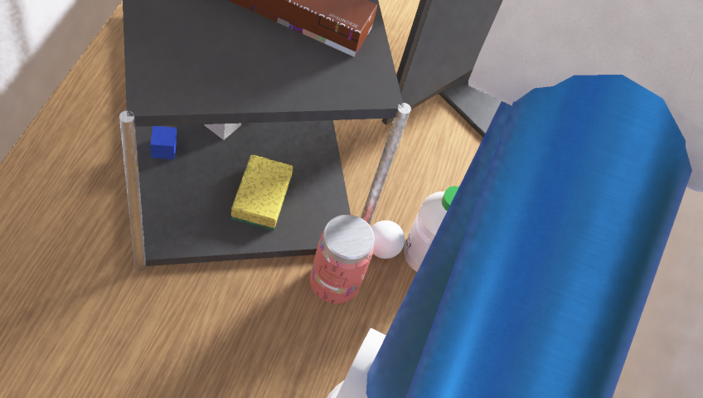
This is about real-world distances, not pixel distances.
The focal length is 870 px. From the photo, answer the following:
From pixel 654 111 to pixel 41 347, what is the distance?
0.80 m

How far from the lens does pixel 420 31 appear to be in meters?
0.96

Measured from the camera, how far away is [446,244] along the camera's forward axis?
527 millimetres

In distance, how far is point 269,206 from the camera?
1051 millimetres

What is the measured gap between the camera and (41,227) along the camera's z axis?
3.390ft

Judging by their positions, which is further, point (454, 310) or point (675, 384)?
point (675, 384)

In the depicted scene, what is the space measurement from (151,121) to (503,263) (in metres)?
0.53

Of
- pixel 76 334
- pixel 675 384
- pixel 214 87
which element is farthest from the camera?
pixel 675 384

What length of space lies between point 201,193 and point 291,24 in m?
0.30

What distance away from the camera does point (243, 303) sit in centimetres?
102.4

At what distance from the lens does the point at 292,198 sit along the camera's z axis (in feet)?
3.59

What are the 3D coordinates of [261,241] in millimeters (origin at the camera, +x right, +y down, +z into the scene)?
(-109, 52, 1054)

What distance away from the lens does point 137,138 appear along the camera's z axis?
43.46 inches

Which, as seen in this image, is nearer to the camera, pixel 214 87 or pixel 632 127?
pixel 632 127

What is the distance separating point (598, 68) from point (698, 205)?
46.56 inches

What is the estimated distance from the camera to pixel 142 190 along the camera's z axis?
106.5cm

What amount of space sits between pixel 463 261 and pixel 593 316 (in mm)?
56

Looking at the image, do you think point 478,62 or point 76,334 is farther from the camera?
point 76,334

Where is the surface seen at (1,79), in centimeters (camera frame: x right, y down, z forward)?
(-47.8, -16.4, 118.5)

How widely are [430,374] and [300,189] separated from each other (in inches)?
30.33

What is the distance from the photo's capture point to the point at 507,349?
0.33 metres

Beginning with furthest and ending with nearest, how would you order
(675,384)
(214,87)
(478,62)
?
(675,384) > (214,87) > (478,62)

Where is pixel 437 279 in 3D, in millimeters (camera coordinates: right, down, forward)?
(55, 52, 558)
